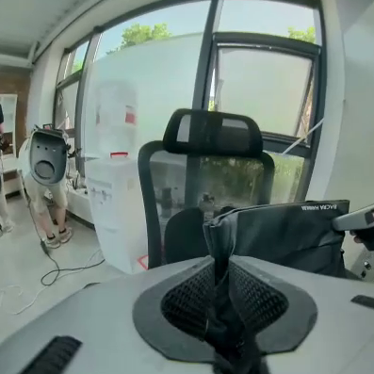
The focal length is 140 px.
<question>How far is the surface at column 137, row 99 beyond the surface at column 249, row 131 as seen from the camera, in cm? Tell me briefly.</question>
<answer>36.5 centimeters behind.</answer>
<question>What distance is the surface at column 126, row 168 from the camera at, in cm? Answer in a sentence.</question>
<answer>It's roughly 81.8 centimeters from the lens.</answer>
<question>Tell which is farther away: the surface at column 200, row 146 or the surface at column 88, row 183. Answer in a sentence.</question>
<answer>The surface at column 88, row 183 is farther.</answer>
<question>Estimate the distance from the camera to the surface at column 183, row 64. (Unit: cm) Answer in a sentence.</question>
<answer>I'd say 100.9 centimeters.</answer>
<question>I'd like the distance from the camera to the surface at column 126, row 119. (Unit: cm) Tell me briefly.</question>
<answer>78.3 centimeters or so.</answer>
